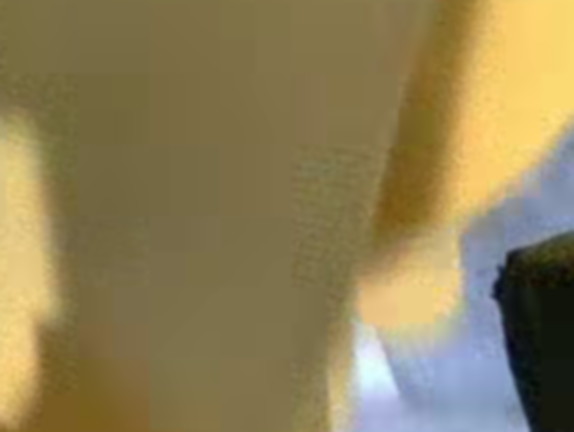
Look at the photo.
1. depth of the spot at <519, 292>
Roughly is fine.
About 105mm
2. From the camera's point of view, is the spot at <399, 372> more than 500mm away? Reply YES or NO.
YES
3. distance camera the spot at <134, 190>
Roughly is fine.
About 101mm
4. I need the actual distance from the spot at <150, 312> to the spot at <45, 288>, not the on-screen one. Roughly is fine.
About 13mm
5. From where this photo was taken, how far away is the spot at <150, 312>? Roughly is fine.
About 101mm
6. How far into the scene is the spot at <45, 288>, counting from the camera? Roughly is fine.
About 102mm
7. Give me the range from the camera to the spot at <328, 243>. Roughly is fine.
About 98mm
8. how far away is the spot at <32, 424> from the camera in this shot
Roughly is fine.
About 99mm
